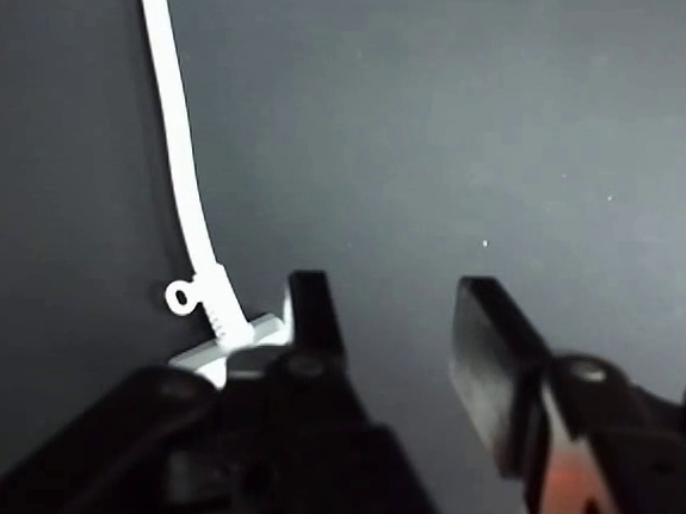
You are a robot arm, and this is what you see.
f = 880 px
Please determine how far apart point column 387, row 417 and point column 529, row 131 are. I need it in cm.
13.2cm.
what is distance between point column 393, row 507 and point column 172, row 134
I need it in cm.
25.3cm.
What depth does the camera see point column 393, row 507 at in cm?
9.2cm.
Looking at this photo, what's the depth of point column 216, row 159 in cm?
34.7cm.
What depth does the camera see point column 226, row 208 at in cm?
35.0cm.
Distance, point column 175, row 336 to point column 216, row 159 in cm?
7.4cm.
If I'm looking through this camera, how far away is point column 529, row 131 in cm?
37.0cm.
